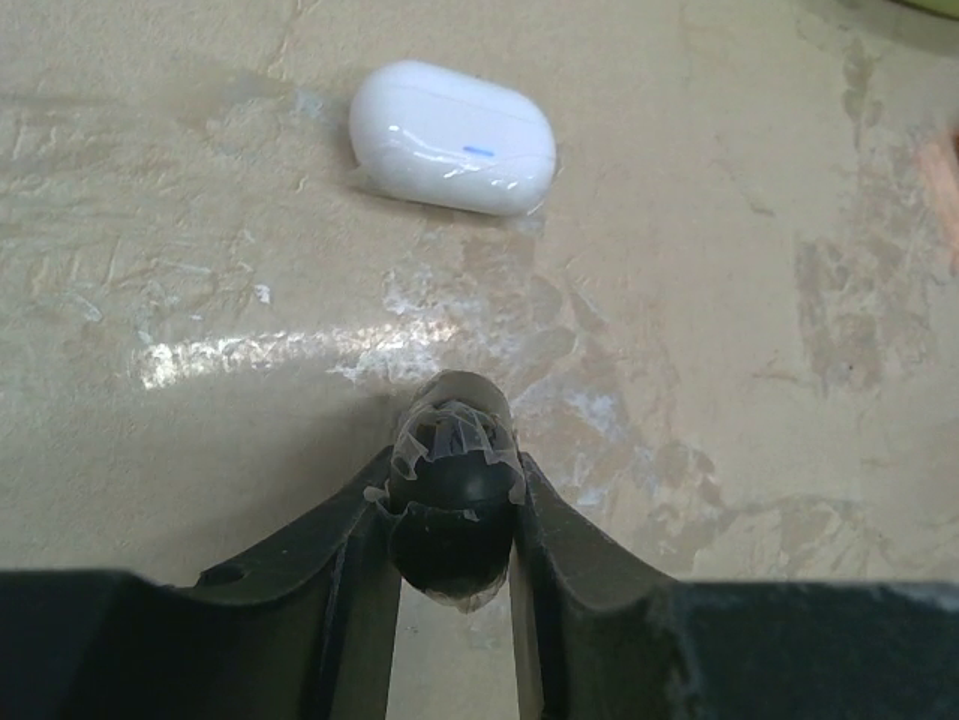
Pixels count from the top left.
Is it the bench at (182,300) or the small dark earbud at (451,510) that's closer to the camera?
The small dark earbud is closer.
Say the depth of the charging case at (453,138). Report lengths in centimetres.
16.5cm.
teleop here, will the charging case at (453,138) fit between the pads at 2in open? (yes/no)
yes
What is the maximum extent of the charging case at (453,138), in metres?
About 0.065m.
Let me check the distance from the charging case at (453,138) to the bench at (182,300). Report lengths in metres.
Close to 0.085m.
